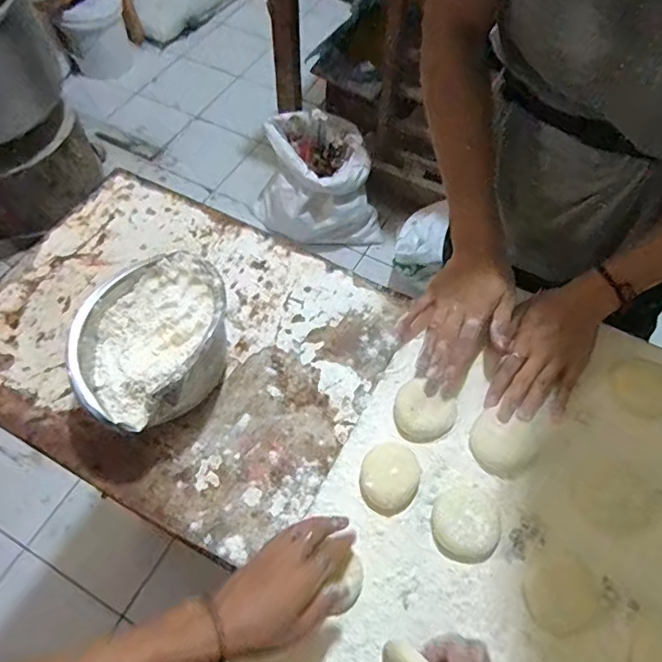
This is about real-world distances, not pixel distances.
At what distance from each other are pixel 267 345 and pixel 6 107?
128.1 centimetres

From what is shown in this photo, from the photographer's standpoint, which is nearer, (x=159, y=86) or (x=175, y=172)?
(x=175, y=172)

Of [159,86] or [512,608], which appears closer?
[512,608]

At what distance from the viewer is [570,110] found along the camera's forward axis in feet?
1.924

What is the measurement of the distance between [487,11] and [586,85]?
0.435ft

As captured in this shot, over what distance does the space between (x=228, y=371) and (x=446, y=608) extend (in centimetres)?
34.9

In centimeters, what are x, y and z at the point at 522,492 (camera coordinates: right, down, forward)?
(19.8, 16.7, 54.5)

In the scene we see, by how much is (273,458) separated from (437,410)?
0.628 ft

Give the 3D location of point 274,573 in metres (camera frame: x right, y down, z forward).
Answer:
(-0.047, 0.202, 0.440)

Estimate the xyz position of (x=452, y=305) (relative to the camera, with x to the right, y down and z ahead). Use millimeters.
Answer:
(142, -29, 614)

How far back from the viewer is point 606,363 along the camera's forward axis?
61.0 centimetres

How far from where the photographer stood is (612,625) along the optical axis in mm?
491

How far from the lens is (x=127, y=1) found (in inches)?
83.89

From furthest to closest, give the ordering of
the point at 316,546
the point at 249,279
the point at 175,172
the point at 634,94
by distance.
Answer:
1. the point at 175,172
2. the point at 249,279
3. the point at 634,94
4. the point at 316,546

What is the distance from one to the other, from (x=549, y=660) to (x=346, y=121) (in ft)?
4.865

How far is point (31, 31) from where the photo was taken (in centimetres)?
132.2

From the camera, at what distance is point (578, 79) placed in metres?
0.569

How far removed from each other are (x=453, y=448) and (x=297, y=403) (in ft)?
0.611

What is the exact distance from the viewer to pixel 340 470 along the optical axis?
0.568 meters

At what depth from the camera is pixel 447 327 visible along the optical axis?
0.601 metres

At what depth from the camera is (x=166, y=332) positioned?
1.990 feet

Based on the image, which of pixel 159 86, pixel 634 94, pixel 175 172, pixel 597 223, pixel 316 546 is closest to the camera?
pixel 316 546

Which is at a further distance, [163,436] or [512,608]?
[163,436]
